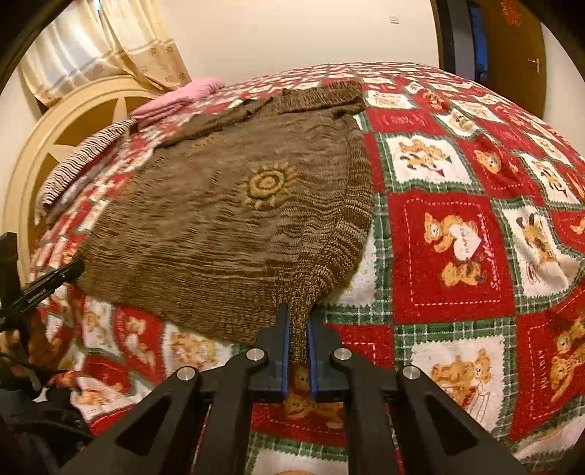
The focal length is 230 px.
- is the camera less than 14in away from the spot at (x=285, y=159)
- yes
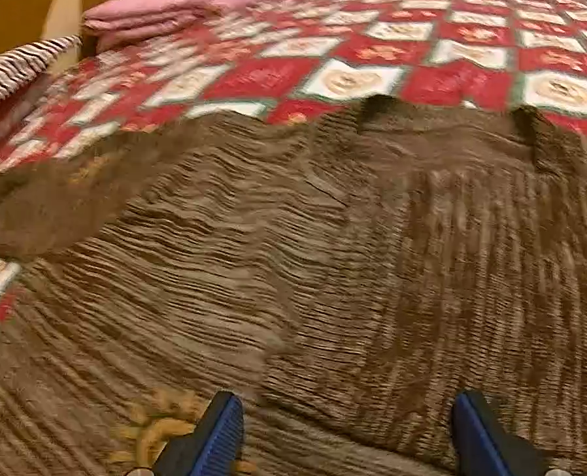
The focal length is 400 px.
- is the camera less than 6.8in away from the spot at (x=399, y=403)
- yes
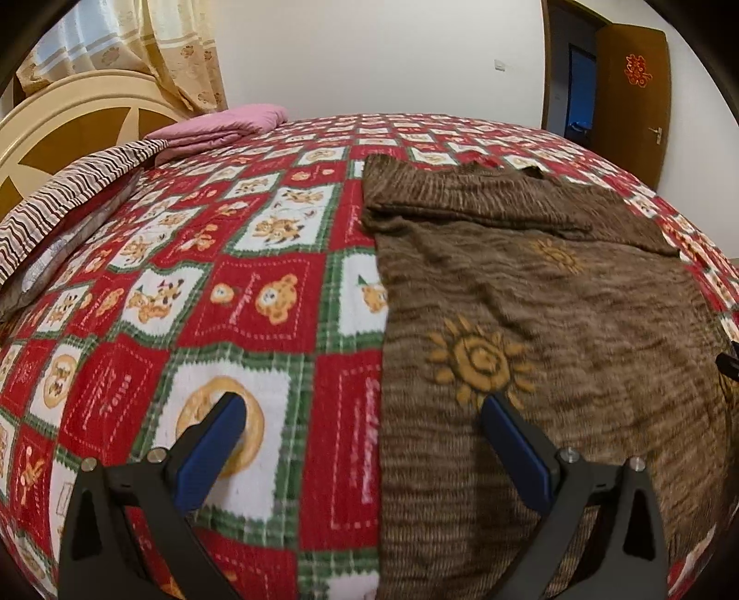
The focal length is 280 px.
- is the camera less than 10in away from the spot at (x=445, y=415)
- yes
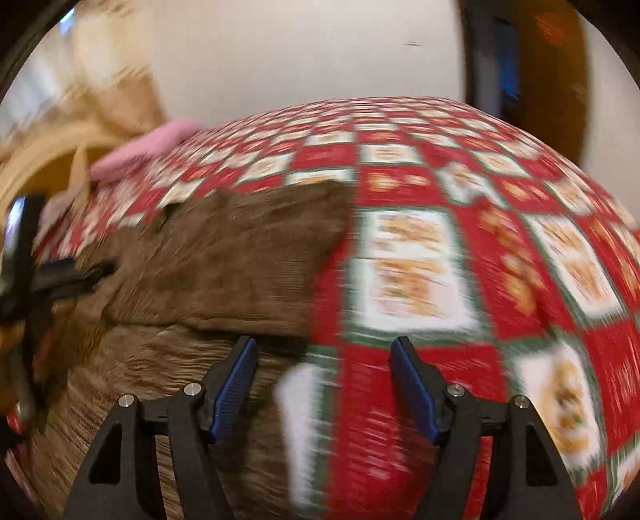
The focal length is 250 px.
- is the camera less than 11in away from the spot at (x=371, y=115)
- no
